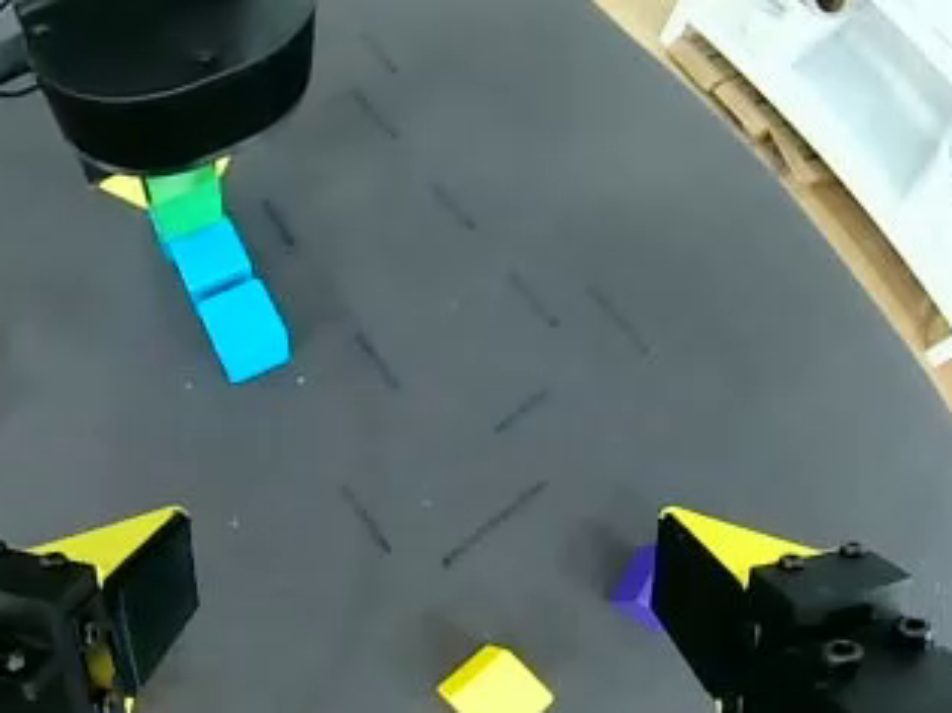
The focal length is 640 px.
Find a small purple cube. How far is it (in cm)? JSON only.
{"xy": [632, 596], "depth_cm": 24.1}
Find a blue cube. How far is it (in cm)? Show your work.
Pixel: (241, 317)
Opposite edges: (227, 288), (265, 371)
Size in the image = sqrt((265 - 227)**2 + (371 - 288)**2) = 91 px
Actual size ~ 3.9 cm
Distance from the camera = focal length * actual size / size in the image = 640 * 3.9 / 91 = 27.4 cm
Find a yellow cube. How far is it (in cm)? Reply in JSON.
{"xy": [492, 693], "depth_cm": 20.5}
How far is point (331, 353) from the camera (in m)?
0.289
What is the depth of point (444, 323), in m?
0.305
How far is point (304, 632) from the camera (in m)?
0.232
